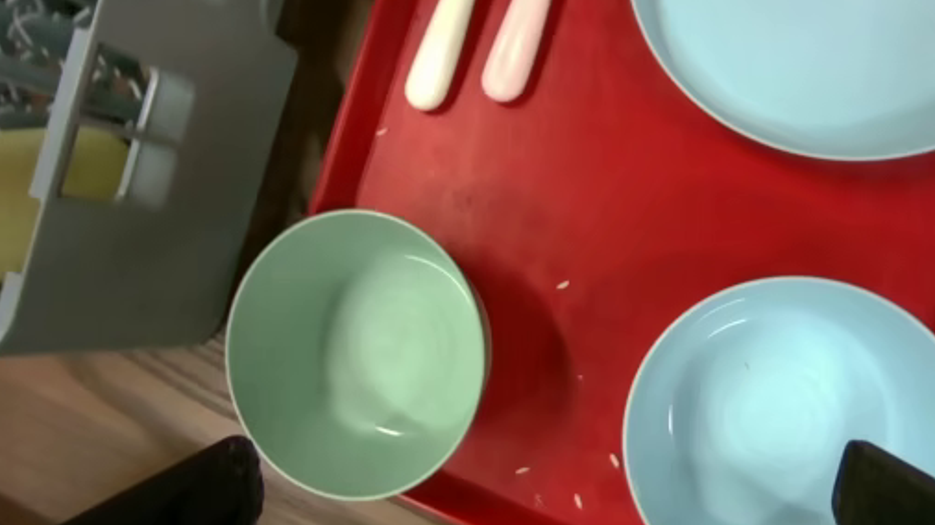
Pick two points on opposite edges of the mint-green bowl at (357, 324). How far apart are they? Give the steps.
Actual span ~ 11.7 cm
Opposite edges: (357, 211), (357, 500)
Apparent span = 500 - 211 = 289 px
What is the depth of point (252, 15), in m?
0.280
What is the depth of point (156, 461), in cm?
32.0
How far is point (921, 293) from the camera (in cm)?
24.1
